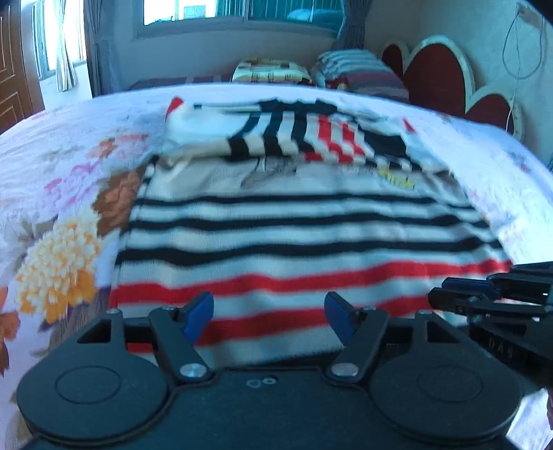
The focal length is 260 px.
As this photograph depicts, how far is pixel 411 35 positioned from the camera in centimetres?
130.2

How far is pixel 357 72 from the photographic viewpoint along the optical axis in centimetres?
126.0

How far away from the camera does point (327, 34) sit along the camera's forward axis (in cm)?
155.2

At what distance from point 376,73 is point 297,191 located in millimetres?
1471

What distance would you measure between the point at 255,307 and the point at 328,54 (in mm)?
1947

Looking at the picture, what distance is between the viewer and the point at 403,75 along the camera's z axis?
148.0 cm

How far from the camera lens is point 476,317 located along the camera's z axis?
0.118m

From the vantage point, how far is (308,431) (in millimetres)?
42

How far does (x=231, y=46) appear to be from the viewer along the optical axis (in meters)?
1.532

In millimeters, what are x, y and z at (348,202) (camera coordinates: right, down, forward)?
(84, -35, 266)

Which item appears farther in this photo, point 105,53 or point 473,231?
point 105,53

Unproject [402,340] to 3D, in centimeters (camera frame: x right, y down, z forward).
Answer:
(5.1, 4.1, 8.6)

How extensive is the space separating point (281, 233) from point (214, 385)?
0.177 meters

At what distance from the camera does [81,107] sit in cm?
47.9

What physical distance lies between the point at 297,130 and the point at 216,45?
1.766 meters

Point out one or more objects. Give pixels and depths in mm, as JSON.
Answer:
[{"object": "floral sheet", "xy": [62, 222], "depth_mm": 216}, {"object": "striped sweater", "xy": [304, 239], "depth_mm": 225}, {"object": "red headboard", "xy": [449, 80], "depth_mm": 1073}]

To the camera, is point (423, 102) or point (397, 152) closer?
point (397, 152)

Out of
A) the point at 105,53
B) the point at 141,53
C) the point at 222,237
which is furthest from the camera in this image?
the point at 141,53
